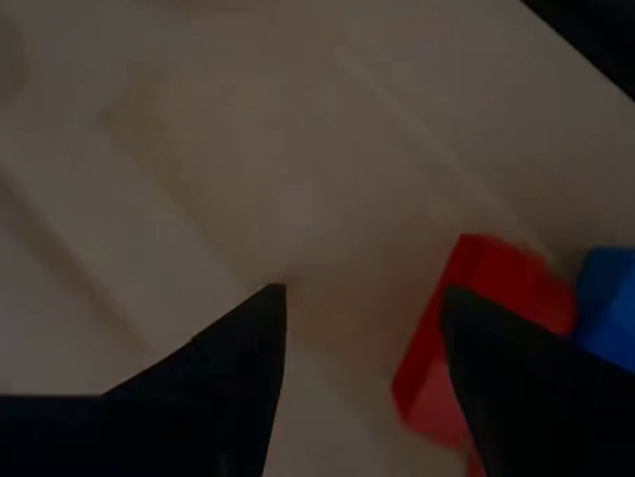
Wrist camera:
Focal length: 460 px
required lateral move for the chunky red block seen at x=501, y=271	Right.
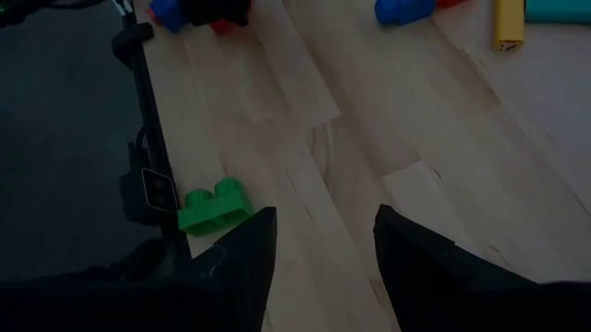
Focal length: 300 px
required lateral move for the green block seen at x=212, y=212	Left.
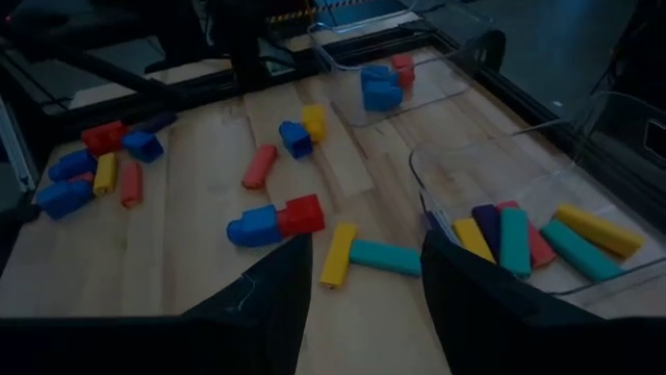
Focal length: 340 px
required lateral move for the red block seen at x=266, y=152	Left.
